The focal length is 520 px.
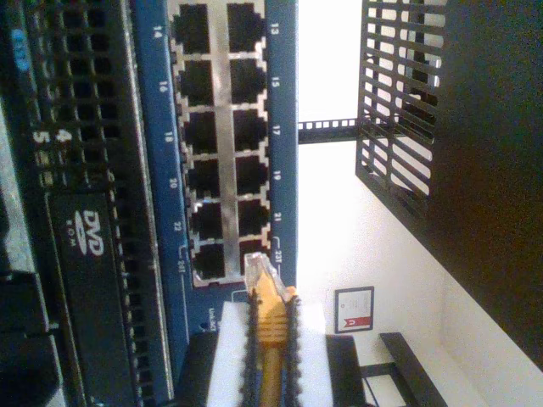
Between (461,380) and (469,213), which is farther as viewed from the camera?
(461,380)

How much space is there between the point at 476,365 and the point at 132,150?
4.460 meters

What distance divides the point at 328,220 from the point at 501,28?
3.711 metres

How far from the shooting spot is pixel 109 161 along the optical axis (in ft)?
0.449

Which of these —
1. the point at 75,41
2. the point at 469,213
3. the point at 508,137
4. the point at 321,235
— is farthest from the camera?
the point at 321,235

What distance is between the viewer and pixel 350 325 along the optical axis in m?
4.551

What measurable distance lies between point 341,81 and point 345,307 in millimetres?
2724

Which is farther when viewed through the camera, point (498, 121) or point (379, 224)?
point (379, 224)

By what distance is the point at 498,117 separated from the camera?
0.317 m

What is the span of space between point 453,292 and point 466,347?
451 mm

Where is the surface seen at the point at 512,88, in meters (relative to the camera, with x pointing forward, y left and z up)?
(0.301, -0.135, 0.065)

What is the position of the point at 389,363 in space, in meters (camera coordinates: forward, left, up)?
(4.425, -0.947, -1.378)

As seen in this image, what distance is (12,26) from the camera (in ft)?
0.386

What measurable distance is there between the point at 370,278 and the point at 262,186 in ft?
14.141

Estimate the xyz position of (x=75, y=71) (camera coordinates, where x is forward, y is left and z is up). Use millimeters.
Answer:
(127, 50, 32)

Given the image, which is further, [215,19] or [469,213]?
[469,213]

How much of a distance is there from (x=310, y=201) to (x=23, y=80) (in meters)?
3.772

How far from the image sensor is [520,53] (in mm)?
290

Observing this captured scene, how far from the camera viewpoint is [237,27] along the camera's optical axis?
0.459 feet

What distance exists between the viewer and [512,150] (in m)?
0.306

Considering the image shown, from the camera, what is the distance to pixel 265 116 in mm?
150

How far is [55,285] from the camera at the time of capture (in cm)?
14.7

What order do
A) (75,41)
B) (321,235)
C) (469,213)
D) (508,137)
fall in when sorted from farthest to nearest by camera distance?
(321,235), (469,213), (508,137), (75,41)
